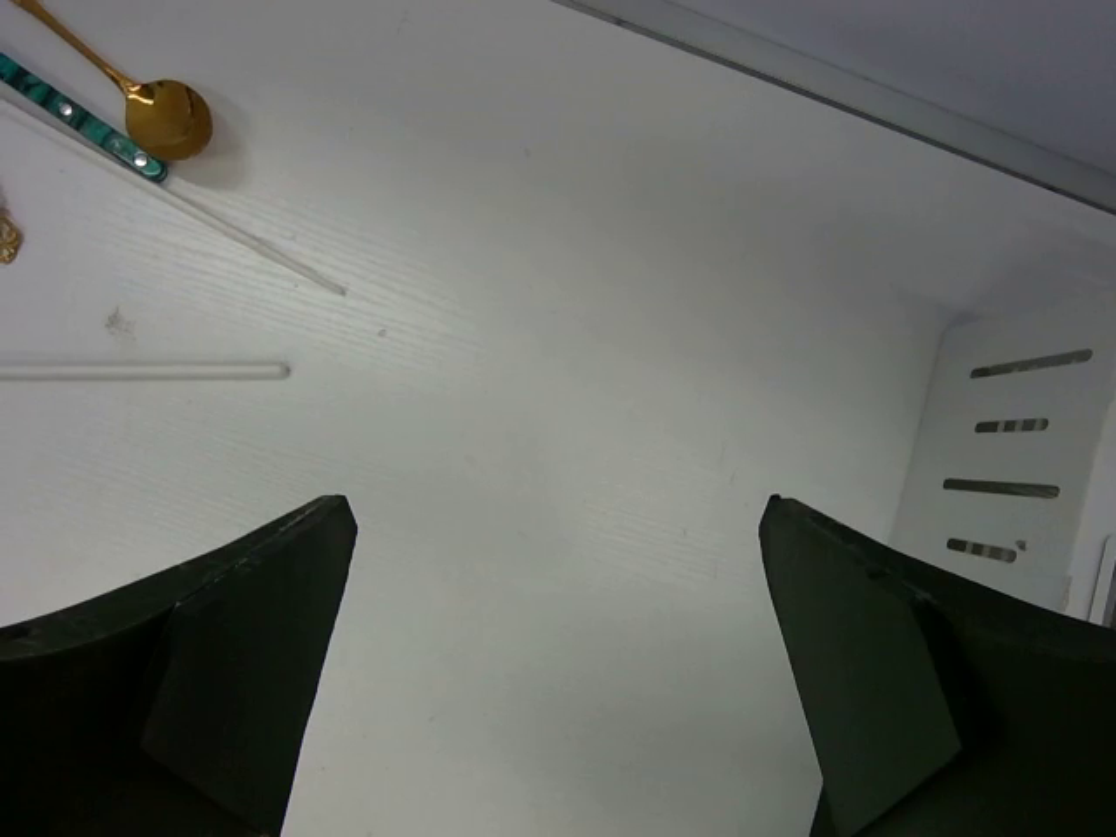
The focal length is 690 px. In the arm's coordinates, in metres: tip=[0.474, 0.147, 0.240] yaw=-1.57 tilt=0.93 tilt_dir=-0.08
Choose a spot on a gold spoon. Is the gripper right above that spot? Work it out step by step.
Gold spoon: at (166, 114)
Where the gripper would land: (515, 484)
Error right in the picture ≈ -0.184 m
Error up in the picture ≈ 0.194 m
Picture right, in the arm's axes = (cos(yaw), sin(yaw)) = (cos(-1.57), sin(-1.57)) = (0.001, -1.000)
Picture up, in the arm's axes = (-sin(yaw), cos(yaw)) = (1.000, 0.001)
Move = error right · picture right + error up · picture up = -0.184 · (0.001, -1.000) + 0.194 · (1.000, 0.001) = (0.194, 0.184) m
New position = tip + move = (0.474, 0.147) + (0.194, 0.184) = (0.668, 0.331) m
Length of the move = √(0.194² + 0.184²) = 0.267 m
Lined up (within 0.02 m)? 0.267 ≥ 0.02, so no
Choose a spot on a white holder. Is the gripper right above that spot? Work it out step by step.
White holder: at (1003, 462)
Where the gripper would land: (515, 484)
Error right in the picture ≈ 0.231 m
Error up in the picture ≈ 0.011 m
Picture right, in the arm's axes = (cos(yaw), sin(yaw)) = (cos(-1.57), sin(-1.57)) = (0.001, -1.000)
Picture up, in the arm's axes = (-sin(yaw), cos(yaw)) = (1.000, 0.001)
Move = error right · picture right + error up · picture up = 0.231 · (0.001, -1.000) + 0.011 · (1.000, 0.001) = (0.011, -0.231) m
New position = tip + move = (0.474, 0.147) + (0.011, -0.231) = (0.485, -0.084) m
Length of the move = √(0.011² + (-0.231)²) = 0.231 m
Lined up (within 0.02 m)? 0.231 ≥ 0.02, so no
